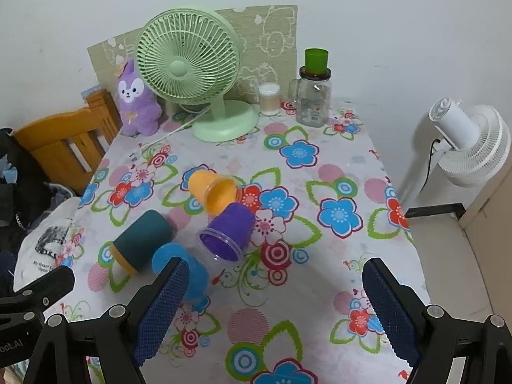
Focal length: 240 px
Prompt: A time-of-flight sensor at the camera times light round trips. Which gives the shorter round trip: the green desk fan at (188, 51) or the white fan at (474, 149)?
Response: The green desk fan

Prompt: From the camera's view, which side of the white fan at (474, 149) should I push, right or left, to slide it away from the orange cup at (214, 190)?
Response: Left

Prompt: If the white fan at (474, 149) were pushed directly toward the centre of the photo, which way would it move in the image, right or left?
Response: Left

